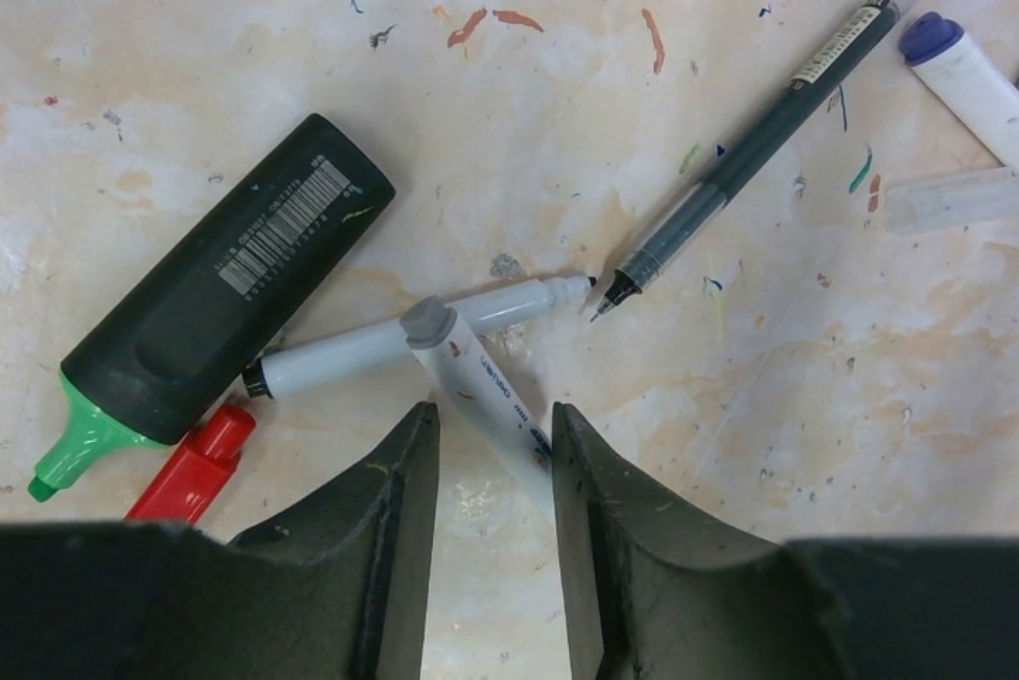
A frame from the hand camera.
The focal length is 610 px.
### Compute the real length of the fat black highlighter. (in mm) Just the number.
98

### Jaw opening for the fat black highlighter in mm? Just the number.
26

### Please determine how far apart the red plastic cap @ [190, 475] and the fat black highlighter @ [225, 285] are. (in mm) Just the number.
43

